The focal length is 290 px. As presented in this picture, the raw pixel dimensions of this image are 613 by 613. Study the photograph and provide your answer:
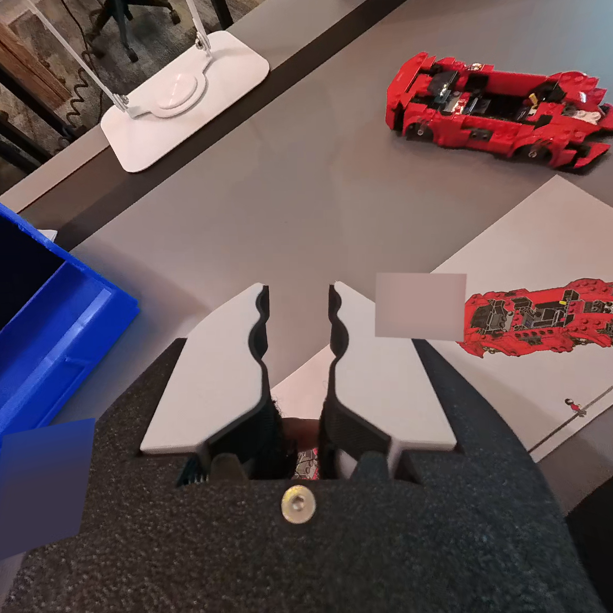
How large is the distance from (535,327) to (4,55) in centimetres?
280.8

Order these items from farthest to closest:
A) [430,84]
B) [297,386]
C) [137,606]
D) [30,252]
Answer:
[30,252]
[430,84]
[297,386]
[137,606]

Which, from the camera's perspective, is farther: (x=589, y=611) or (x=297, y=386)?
(x=297, y=386)

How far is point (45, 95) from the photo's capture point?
72.16 inches

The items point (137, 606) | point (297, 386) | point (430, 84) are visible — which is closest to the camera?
point (137, 606)

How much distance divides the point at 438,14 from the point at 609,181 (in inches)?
10.38

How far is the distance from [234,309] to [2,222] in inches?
11.98

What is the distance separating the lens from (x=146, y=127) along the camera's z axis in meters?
0.373

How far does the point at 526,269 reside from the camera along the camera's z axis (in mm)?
207

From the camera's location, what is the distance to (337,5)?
1.208 ft

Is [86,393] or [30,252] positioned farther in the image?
[30,252]

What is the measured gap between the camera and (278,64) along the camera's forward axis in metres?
0.357

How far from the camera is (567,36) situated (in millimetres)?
266

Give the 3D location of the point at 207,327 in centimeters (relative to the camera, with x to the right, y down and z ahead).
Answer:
(-3.5, 0.7, 9.8)

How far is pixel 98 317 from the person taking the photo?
22.1 cm

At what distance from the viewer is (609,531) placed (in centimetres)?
14.5

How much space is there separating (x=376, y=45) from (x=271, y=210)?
0.234 metres

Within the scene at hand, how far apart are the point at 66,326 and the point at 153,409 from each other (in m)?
0.298

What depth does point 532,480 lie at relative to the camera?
5.7 centimetres

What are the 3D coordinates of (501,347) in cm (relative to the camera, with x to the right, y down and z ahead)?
(12.8, 2.7, 19.4)

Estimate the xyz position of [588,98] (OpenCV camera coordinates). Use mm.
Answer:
(206, -153, 216)

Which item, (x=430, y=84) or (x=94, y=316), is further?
(x=430, y=84)

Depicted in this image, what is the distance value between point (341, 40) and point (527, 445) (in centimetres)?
44.4
